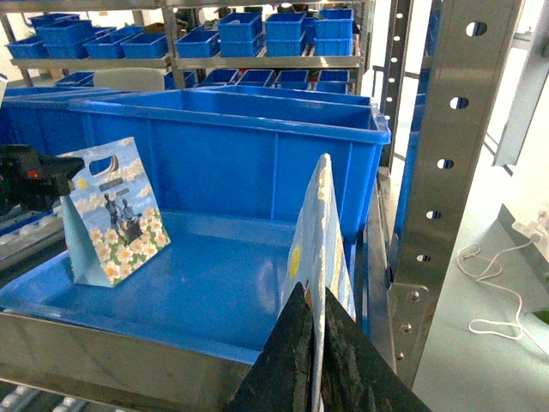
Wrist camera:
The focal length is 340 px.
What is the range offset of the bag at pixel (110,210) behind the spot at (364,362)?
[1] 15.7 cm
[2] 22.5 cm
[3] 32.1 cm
3
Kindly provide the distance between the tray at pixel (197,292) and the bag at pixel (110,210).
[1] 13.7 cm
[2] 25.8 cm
1
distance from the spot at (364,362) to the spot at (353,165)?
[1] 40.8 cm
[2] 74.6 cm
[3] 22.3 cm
1
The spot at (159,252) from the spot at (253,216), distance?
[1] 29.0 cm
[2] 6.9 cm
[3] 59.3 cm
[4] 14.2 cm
4
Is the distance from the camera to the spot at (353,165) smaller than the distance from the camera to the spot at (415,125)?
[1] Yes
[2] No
2
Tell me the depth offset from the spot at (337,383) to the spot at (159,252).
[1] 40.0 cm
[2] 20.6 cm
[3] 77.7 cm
1
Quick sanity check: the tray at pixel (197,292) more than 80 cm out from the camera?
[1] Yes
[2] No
2
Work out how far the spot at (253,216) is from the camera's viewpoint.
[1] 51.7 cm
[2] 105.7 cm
1
